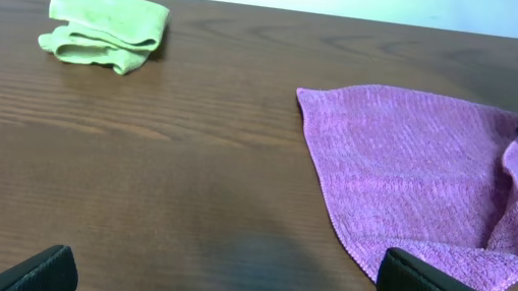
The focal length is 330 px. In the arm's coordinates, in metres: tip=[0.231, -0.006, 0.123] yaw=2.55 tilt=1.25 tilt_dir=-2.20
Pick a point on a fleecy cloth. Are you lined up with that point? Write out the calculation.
Fleecy cloth: at (433, 179)
Spot straight below the gripper: below the picture
Gap right in the picture ~ 0.216 m
Gap up in the picture ~ 0.159 m
Picture right, in the arm's axes = (cos(yaw), sin(yaw)) = (cos(2.55), sin(2.55)) = (-0.830, 0.558)
Picture up, in the arm's axes = (-sin(yaw), cos(yaw)) = (-0.558, -0.830)
Move = gap right * picture right + gap up * picture up = 0.216 * (-0.830, 0.558) + 0.159 * (-0.558, -0.830) = (-0.268, -0.011) m
Target = tip + move = (0.231, -0.006) + (-0.268, -0.011) = (-0.037, -0.017) m
Distance to move = sqrt((-0.268)**2 + (-0.011)**2) = 0.268 m
Lined up (within 0.02 m)? 0.268 >= 0.02, so no
